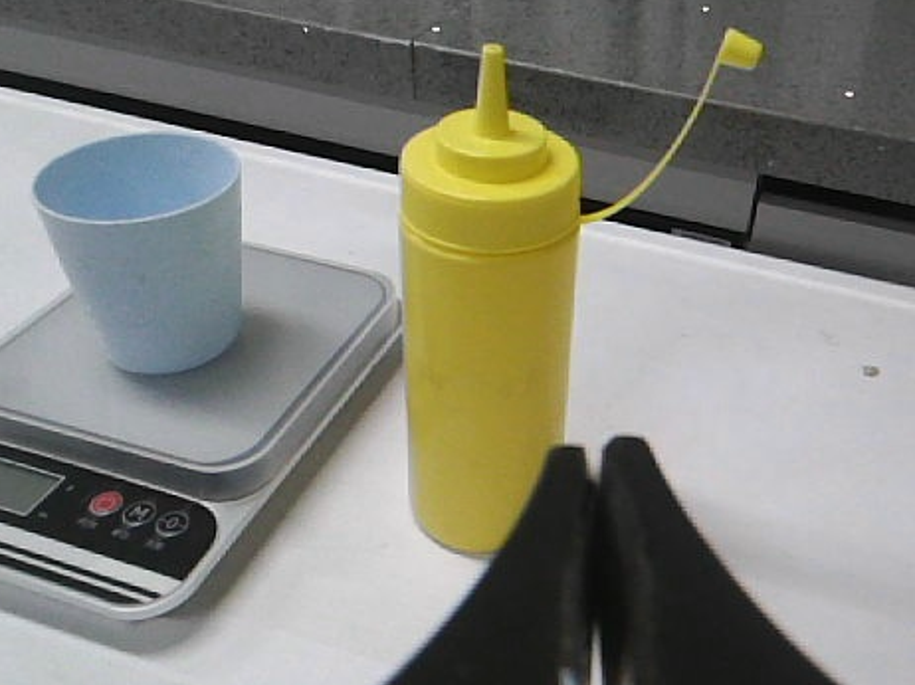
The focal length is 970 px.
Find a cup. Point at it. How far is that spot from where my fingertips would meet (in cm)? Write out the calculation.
Where the fingertips would meet: at (621, 517), depth: about 11.7 cm
Cup: at (151, 292), depth: about 38.4 cm
Ahead = object depth - fingertip depth = 38.4 - 11.7 = 26.7 cm
Right of the fingertips: about -17.7 cm
Down from the fingertips: about -1.6 cm
Straight-line distance = sqrt(ahead^2 + right^2 + down^2) = sqrt(26.7^2 + (-17.7)^2 + (-1.6)^2) = 32.1 cm
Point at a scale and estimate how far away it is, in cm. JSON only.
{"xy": [115, 482], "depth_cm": 38.1}
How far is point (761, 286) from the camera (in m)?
0.575
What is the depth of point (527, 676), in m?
0.069
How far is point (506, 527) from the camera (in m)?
0.389
